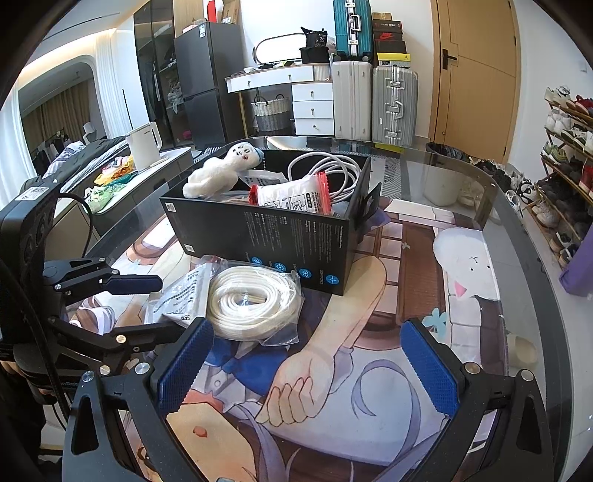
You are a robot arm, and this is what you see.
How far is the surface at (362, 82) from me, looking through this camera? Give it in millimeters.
1302

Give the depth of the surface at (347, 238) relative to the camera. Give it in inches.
5.5

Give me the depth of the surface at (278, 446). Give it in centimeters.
10.1

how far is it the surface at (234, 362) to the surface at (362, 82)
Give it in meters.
1.864

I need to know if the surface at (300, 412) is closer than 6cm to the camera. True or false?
False.

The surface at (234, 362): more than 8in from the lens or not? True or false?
False.

